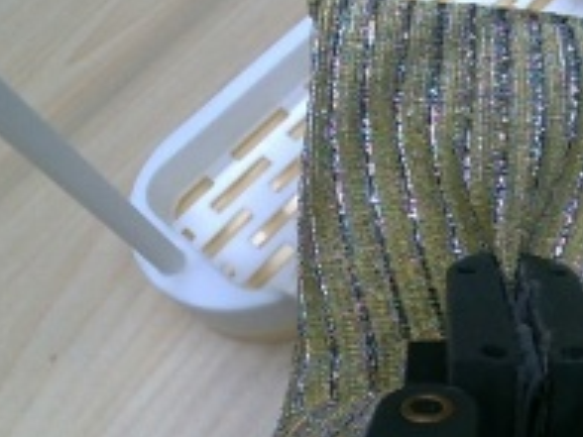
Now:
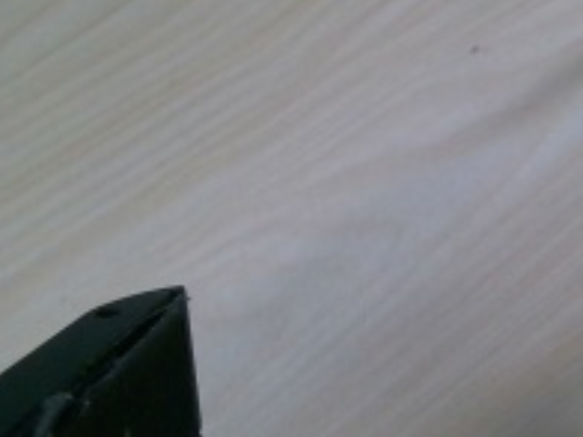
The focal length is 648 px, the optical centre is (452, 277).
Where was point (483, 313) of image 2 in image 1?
out of view
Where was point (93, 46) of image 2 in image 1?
out of view
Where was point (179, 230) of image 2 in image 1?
out of view
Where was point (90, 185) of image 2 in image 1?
out of view
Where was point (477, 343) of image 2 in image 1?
out of view
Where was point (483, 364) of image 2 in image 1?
out of view
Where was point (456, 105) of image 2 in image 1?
out of view
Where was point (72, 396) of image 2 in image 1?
on the gripper
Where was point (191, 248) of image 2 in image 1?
out of view
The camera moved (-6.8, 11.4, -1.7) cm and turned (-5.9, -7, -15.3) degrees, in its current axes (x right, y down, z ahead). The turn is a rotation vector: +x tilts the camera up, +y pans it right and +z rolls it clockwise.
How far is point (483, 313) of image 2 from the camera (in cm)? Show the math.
In image 1: out of view, so can't triangulate
Estimated depth ≈ 17.0 cm
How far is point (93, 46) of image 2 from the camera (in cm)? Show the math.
In image 1: out of view, so can't triangulate
Estimated depth ≈ 20.6 cm
